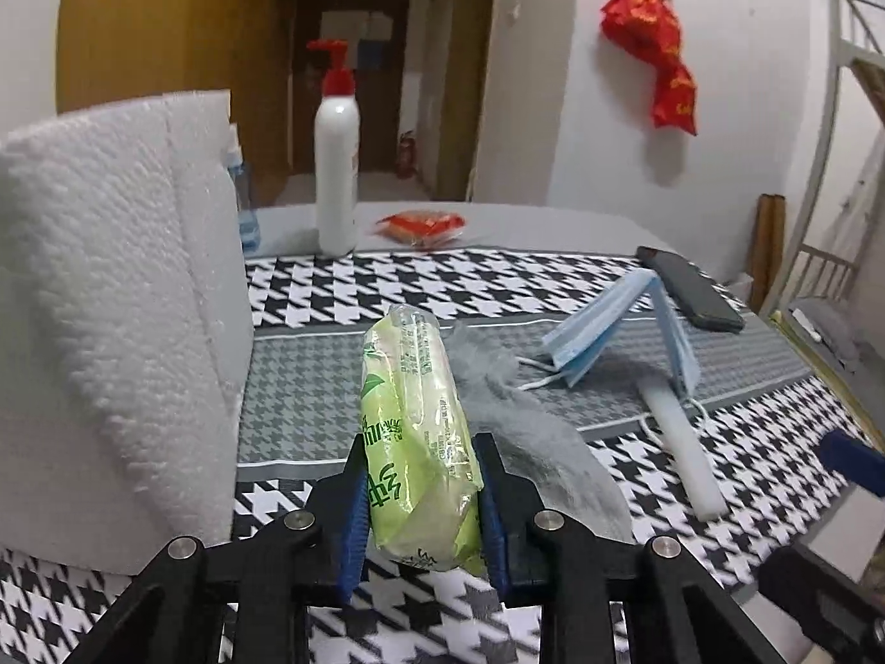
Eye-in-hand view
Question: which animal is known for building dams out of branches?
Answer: the beaver

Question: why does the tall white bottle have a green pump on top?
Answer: the pump on the white bottle is actually red, not green.

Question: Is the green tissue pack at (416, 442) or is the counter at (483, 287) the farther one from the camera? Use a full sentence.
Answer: Seen from the camera, of the green tissue pack at (416, 442) and the counter at (483, 287) the further one is the counter.

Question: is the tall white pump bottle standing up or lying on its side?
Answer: it's standing upright.

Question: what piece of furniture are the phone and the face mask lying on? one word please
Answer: table

